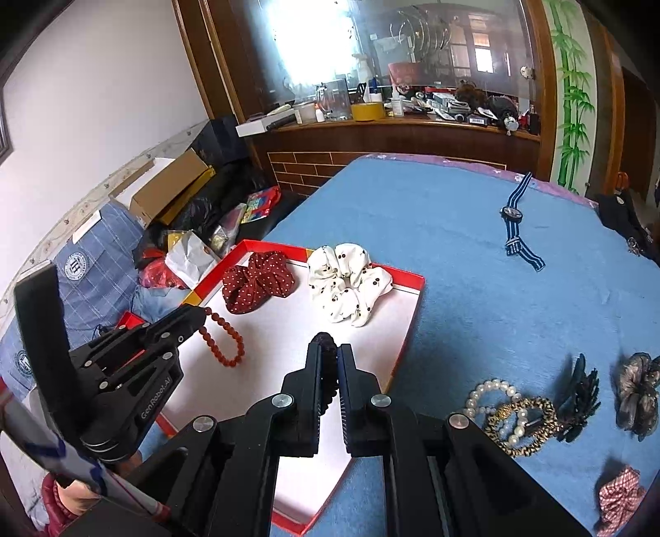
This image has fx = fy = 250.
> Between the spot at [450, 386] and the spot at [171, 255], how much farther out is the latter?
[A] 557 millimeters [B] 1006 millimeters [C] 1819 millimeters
[A] 557 millimeters
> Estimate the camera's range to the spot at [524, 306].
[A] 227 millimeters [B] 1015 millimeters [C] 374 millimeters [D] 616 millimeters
[A] 227 millimeters
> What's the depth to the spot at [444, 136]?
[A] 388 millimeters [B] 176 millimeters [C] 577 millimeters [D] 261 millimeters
[C] 577 millimeters
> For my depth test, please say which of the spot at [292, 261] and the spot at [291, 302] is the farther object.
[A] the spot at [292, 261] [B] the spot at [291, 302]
[A] the spot at [292, 261]
